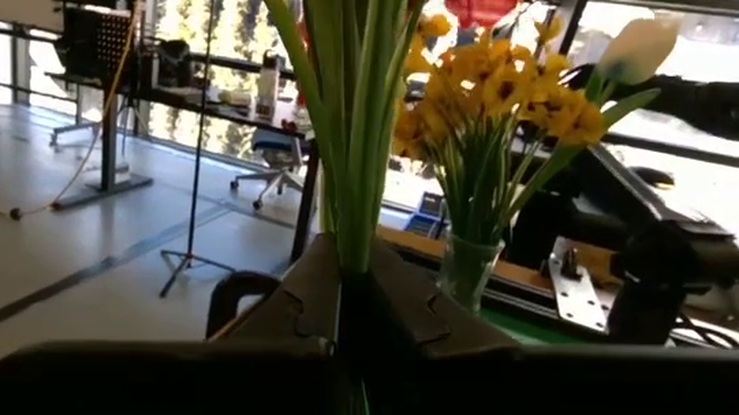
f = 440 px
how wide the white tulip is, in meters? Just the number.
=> 0.03
